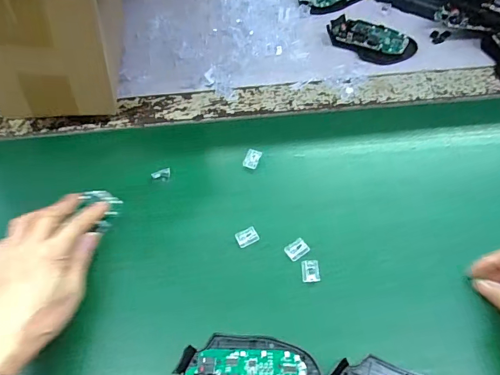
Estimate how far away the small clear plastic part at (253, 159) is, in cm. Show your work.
Endpoints: (256, 150), (248, 168)
Physical size ~ 2.3 cm
Apparent size = sqrt((256 - 248)**2 + (168 - 150)**2) = 20 px
Focal length ~ 390 px
Distance from the camera = focal length * physical size / apparent size = 390 * 2.3 / 20 = 44.8 cm
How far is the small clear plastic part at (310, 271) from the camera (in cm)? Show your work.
Endpoints: (310, 260), (310, 282)
Physical size ~ 2.1 cm
Apparent size = 282 - 260 = 22 px
Distance from the camera = focal length * physical size / apparent size = 390 * 2.1 / 22 = 37.2 cm
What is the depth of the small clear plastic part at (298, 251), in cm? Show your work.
Endpoints: (287, 256), (306, 243)
Physical size ~ 2.2 cm
Apparent size = sqrt((306 - 287)**2 + (256 - 243)**2) = 23 px
Distance from the camera = focal length * physical size / apparent size = 390 * 2.2 / 23 = 37.3 cm
